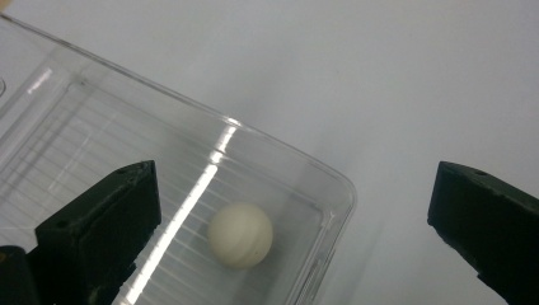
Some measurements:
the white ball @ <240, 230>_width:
4.5 cm.
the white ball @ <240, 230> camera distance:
18.8 cm.
